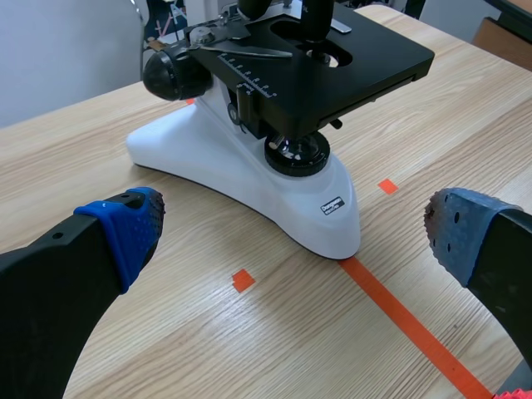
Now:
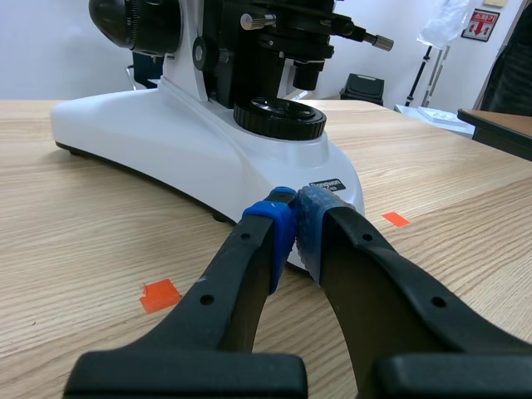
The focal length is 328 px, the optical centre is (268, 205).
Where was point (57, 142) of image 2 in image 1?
[136, 164]
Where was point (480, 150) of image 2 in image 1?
[487, 66]
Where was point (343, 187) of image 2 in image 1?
[343, 203]
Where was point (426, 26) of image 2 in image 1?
out of view
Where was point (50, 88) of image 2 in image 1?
[50, 18]
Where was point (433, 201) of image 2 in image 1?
[422, 158]
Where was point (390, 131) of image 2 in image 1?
hidden
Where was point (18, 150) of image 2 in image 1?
[109, 171]
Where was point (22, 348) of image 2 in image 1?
[189, 320]
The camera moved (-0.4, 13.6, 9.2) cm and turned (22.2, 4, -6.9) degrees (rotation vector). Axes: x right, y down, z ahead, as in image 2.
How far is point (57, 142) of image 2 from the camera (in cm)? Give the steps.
Same point in image 1: (136, 164)
Lens distortion: small
Corrected for the turn = (136, 164) rotated by (-22.2, -4, 6.9) degrees = (104, 276)
Parallax in y = 276 - 142 = 134 px
Pixels from centre = 276 - 205 = 71 px
Depth = (focal length * move down - pixels from centre * move ahead) / parallax = (328 * 13.6 - 71 * 9.2) / 134 = (4460.8 - 653.2) / 134 = 3807.6 / 134 = 28.4 cm
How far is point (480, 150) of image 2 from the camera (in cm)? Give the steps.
Same point in image 1: (487, 66)
Lens distortion: small
Corrected for the turn = (487, 66) rotated by (-22.2, -4, 6.9) degrees = (449, 226)
Parallax in y = 226 - 150 = 76 px
Pixels from centre = 226 - 205 = 21 px
Depth = (focal length * move down - pixels from centre * move ahead) / parallax = (328 * 13.6 - 21 * 9.2) / 76 = (4460.8 - 193.2) / 76 = 4267.6 / 76 = 56.2 cm
